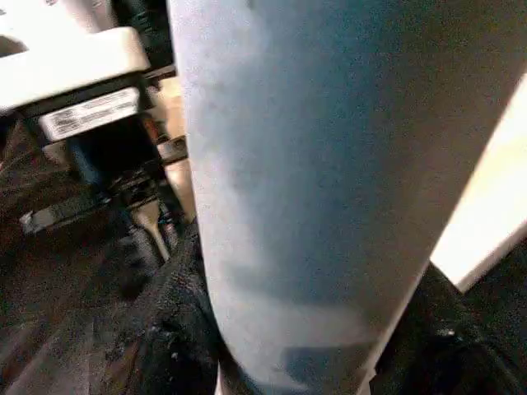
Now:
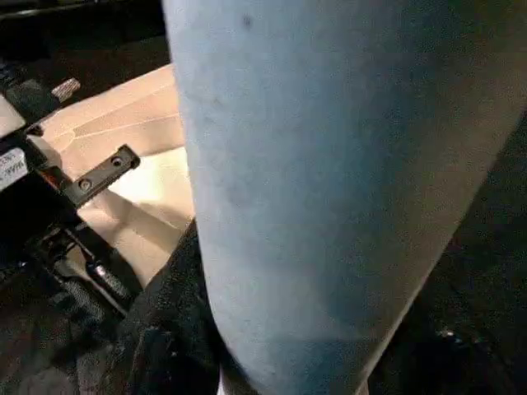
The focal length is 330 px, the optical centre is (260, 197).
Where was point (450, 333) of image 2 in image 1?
on the gripper
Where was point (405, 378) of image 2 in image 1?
on the gripper
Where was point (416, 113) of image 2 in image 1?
on the gripper
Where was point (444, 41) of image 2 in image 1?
on the gripper
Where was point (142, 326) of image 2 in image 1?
on the gripper
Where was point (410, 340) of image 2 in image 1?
on the gripper
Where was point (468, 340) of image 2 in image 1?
on the gripper
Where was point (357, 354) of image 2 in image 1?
on the gripper
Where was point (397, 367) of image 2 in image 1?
on the gripper
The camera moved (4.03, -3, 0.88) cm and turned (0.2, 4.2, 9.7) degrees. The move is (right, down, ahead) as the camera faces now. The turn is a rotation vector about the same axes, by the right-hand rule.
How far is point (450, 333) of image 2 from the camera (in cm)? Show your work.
Match in image 1: it moves with the camera, so can't triangulate
Depth: about 6.4 cm
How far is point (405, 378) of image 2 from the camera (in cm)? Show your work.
Match in image 1: it moves with the camera, so can't triangulate
Depth: about 7.2 cm
